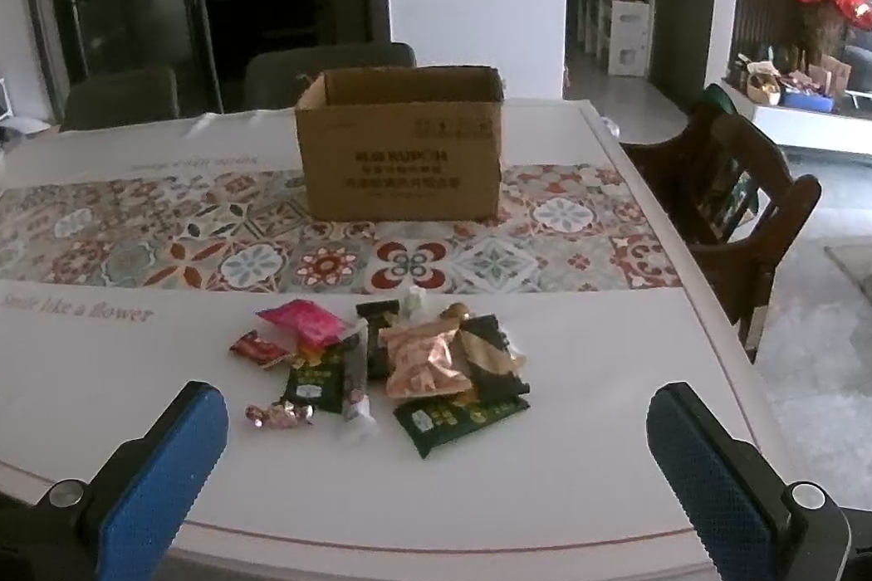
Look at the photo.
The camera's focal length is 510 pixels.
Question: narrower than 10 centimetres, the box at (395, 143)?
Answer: Nope

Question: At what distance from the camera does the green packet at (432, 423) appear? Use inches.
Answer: 14.2

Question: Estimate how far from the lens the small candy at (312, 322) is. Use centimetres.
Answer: 43.4

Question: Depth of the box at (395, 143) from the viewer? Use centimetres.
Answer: 55.6

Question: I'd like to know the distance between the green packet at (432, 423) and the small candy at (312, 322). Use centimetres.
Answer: 14.3

